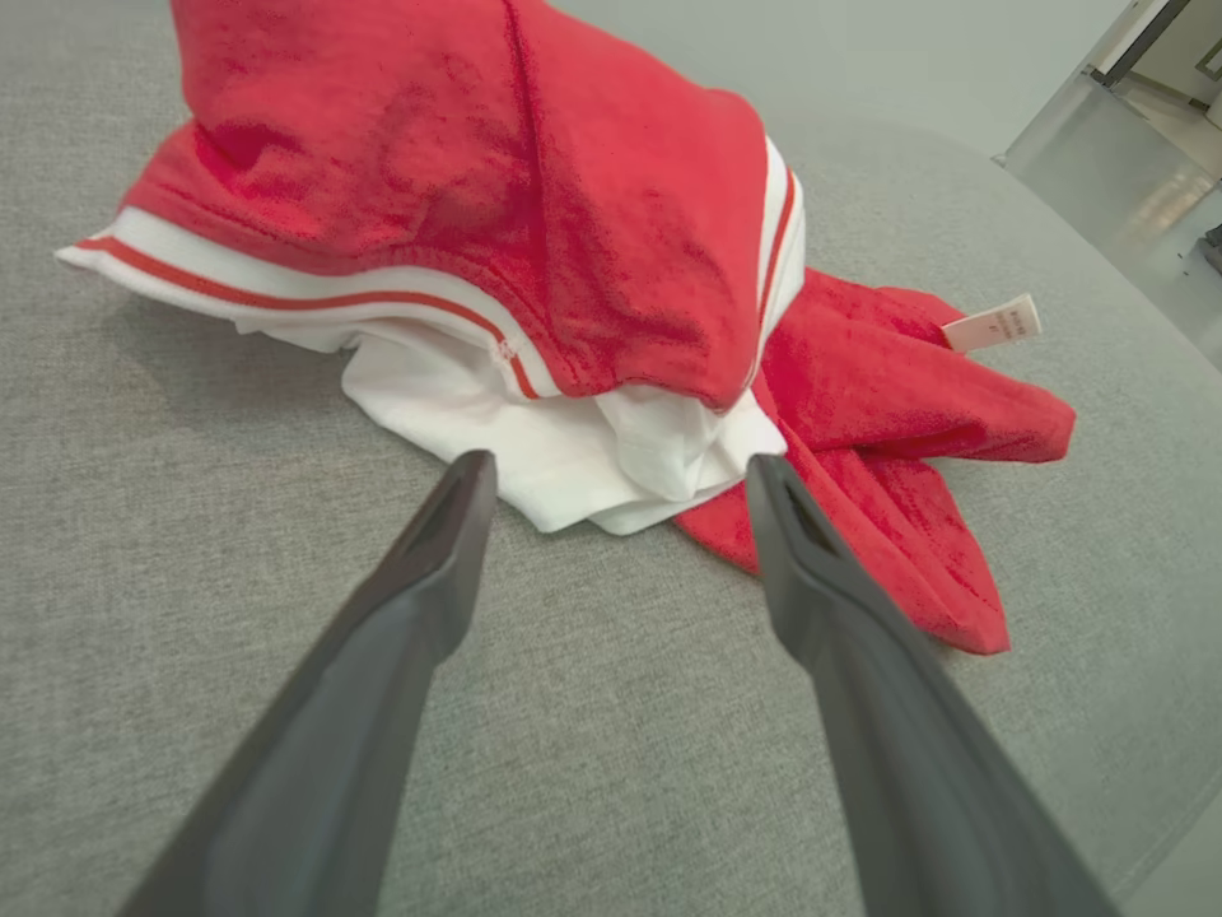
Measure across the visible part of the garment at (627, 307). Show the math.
True span ≈ 23.2 cm
Opposite edges: (186, 95), (935, 455)
Apparent span = sqrt((935 - 186)^2 + (455 - 95)^2) = 831 px
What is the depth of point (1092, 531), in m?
0.275
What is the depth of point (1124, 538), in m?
0.284
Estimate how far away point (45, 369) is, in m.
0.156
